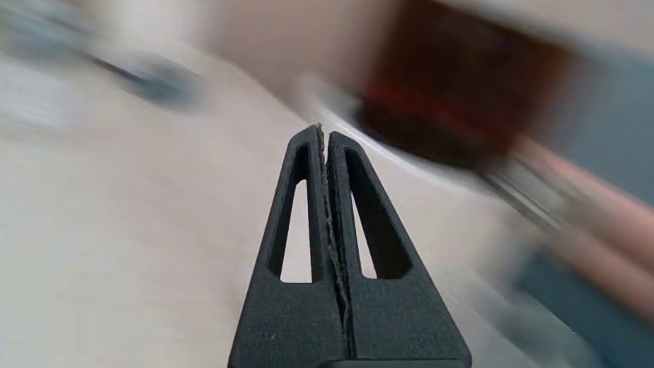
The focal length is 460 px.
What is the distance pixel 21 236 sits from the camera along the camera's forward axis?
0.480 metres

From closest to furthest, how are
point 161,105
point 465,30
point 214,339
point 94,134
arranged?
point 465,30 → point 214,339 → point 94,134 → point 161,105

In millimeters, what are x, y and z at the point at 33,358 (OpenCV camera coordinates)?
(-249, 149, 374)

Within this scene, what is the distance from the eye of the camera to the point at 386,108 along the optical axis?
1.244ft

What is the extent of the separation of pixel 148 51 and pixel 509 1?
780 millimetres

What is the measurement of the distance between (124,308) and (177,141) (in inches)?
15.80

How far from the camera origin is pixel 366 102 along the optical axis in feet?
1.307

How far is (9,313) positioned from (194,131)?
1.633 feet

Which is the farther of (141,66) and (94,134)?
(141,66)

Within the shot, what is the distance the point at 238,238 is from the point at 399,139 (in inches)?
12.33

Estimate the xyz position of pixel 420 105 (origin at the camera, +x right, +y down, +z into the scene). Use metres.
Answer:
(0.071, -0.062, 0.366)

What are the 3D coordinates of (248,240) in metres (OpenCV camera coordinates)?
(-0.105, 0.075, 0.617)

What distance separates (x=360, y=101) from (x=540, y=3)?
0.150 metres

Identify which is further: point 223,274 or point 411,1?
point 223,274

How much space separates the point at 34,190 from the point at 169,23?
1.548 feet

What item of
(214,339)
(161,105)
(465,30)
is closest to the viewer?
(465,30)

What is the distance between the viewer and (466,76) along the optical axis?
0.352 m

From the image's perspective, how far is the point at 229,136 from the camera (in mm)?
877

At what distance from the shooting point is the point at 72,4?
40.20 inches

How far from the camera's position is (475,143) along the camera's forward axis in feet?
1.210

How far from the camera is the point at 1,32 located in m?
0.907

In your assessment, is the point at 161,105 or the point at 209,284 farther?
the point at 161,105

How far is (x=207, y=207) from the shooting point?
0.653m
